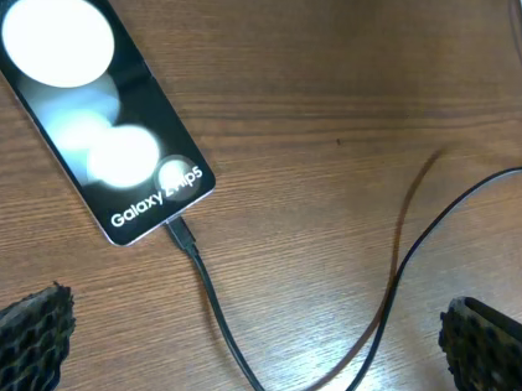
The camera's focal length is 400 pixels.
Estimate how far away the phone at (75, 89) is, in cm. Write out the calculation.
Actual size ≈ 7.1 cm
Edge pixels: (32, 118), (138, 50)
Size in the image = √((138 - 32)² + (118 - 50)²) = 126 px
Distance from the camera = focal length · actual size / size in the image = 400 · 7.1 / 126 = 22.5 cm
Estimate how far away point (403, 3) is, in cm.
35.4
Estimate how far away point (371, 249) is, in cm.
29.9
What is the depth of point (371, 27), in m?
0.33
